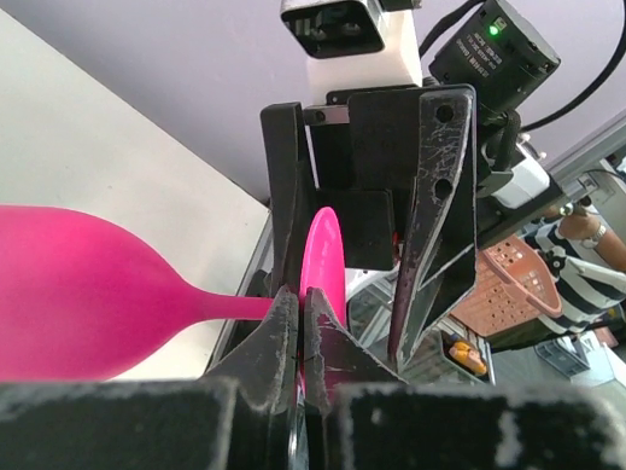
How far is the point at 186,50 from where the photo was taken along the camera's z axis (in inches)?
29.09

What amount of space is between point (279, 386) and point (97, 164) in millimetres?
633

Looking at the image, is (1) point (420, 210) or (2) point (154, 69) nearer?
(1) point (420, 210)

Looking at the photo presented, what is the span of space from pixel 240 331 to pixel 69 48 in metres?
0.545

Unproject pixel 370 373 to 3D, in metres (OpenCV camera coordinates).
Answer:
(0.010, 0.024, 0.081)

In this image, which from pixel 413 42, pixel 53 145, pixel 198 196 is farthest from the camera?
pixel 198 196

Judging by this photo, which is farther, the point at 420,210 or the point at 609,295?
the point at 609,295

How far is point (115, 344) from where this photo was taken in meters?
0.181

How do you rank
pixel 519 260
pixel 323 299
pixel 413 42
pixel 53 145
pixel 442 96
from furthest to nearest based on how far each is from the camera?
1. pixel 519 260
2. pixel 53 145
3. pixel 413 42
4. pixel 442 96
5. pixel 323 299

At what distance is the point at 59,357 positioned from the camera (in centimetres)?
17.3

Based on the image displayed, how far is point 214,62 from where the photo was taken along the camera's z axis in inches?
29.35

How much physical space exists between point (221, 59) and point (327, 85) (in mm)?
550

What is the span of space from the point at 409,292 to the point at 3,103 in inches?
24.02

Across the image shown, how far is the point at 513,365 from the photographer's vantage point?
9.321 ft

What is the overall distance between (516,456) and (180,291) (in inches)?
6.93

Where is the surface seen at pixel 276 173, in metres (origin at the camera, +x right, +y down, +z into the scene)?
(-0.019, -0.032, 0.243)

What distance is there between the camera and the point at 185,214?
2.245 ft

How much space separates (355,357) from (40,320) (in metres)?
0.137

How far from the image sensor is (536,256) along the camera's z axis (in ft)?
3.398

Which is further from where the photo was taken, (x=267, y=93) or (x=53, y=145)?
(x=267, y=93)

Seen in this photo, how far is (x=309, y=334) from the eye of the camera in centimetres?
10.5

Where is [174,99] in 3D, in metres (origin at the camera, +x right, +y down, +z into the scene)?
(-0.234, -0.227, 0.788)

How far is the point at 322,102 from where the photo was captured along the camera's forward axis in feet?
0.851
